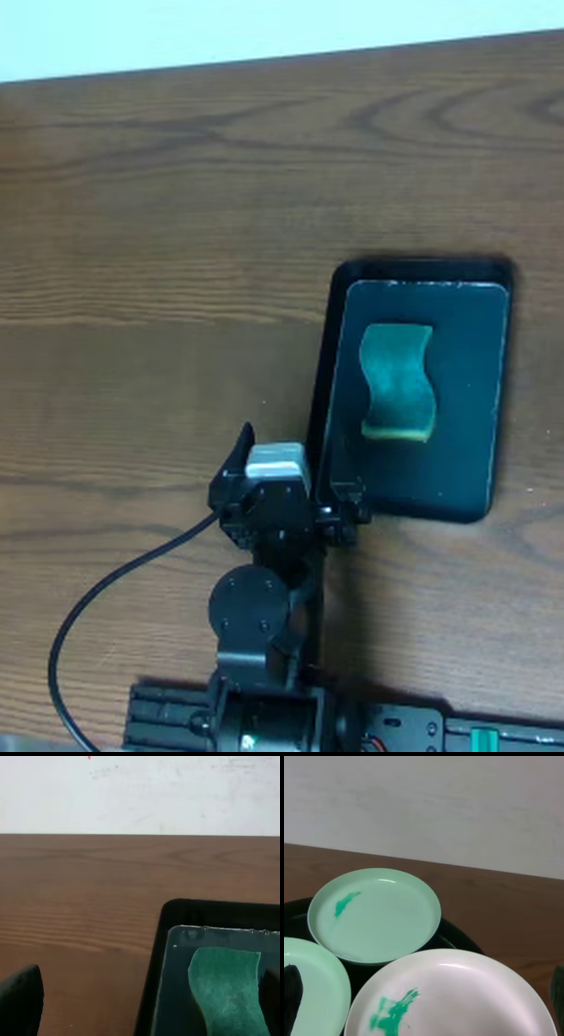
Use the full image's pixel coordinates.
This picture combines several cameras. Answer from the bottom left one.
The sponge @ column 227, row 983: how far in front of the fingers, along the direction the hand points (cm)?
The sponge @ column 227, row 983: 11.3 cm.

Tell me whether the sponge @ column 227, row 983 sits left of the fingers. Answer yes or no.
No

